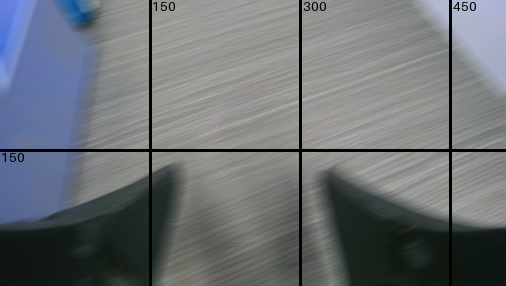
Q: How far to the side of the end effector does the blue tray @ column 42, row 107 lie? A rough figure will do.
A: 0.13 metres to the left
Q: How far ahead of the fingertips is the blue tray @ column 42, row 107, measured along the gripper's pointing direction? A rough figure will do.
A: approximately 0.04 metres
